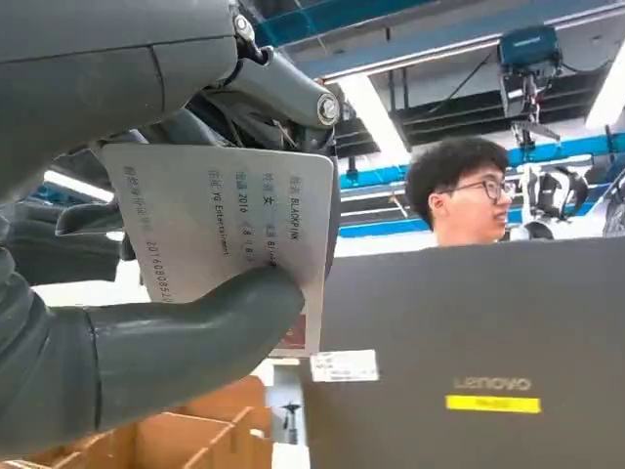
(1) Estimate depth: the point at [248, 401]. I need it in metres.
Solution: About 0.360 m.
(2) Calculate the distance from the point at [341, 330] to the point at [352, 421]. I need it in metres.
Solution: It's about 0.088 m.
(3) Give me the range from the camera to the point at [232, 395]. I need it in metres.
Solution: The point at [232, 395] sits about 0.364 m away.
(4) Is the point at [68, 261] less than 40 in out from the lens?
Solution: Yes
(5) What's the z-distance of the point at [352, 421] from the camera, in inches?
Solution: About 15.8 in from the camera.
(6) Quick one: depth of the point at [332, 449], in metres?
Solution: Estimated at 0.406 m.
